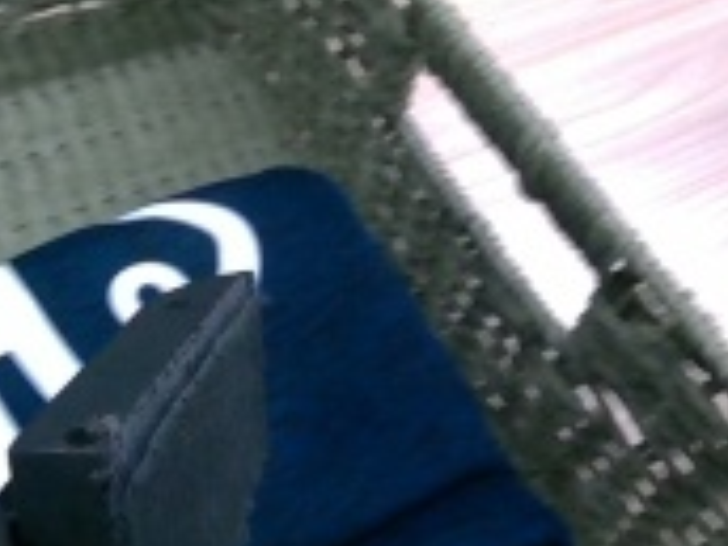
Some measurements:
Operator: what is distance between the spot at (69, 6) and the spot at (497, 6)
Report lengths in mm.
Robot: I'd say 180 millimetres.
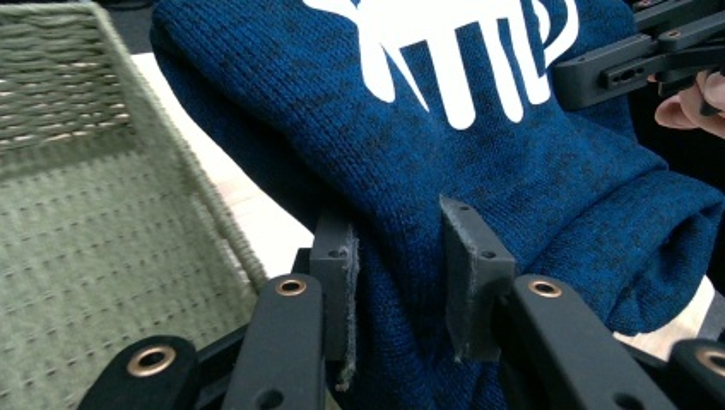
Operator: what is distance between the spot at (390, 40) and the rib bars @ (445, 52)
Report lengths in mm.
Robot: I'd say 25 millimetres.
